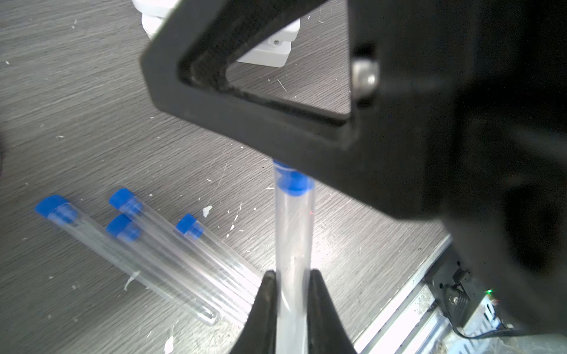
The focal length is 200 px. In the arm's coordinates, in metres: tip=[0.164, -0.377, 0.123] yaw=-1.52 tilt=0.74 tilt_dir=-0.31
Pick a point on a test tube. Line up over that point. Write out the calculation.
Test tube: at (54, 208)
Spot straight below the gripper: (253, 250)
Gap right in the picture ≈ -0.152 m
Gap up in the picture ≈ 0.037 m
Picture right, in the arm's axes = (cos(yaw), sin(yaw)) = (cos(-1.52), sin(-1.52)) = (0.051, -0.999)
Picture up, in the arm's axes = (-sin(yaw), cos(yaw)) = (0.999, 0.051)
Move = gap right × picture right + gap up × picture up = -0.152 × (0.051, -0.999) + 0.037 × (0.999, 0.051) = (0.029, 0.154) m
New position = tip + move = (0.164, -0.377) + (0.029, 0.154) = (0.193, -0.223) m
Length of the move = √(0.029² + 0.154²) = 0.157 m
Lined up before the move (within 0.02 m)? 0.157 ≥ 0.02, so no
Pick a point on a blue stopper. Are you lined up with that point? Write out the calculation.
Blue stopper: at (187, 225)
Spot straight below the gripper: (253, 250)
Gap right in the picture ≈ -0.060 m
Gap up in the picture ≈ 0.023 m
Picture right, in the arm's axes = (cos(yaw), sin(yaw)) = (cos(-1.52), sin(-1.52)) = (0.051, -0.999)
Picture up, in the arm's axes = (-sin(yaw), cos(yaw)) = (0.999, 0.051)
Move = gap right × picture right + gap up × picture up = -0.060 × (0.051, -0.999) + 0.023 × (0.999, 0.051) = (0.020, 0.061) m
New position = tip + move = (0.164, -0.377) + (0.020, 0.061) = (0.184, -0.316) m
Length of the move = √(0.020² + 0.061²) = 0.064 m
Lined up (within 0.02 m)? 0.064 ≥ 0.02, so no
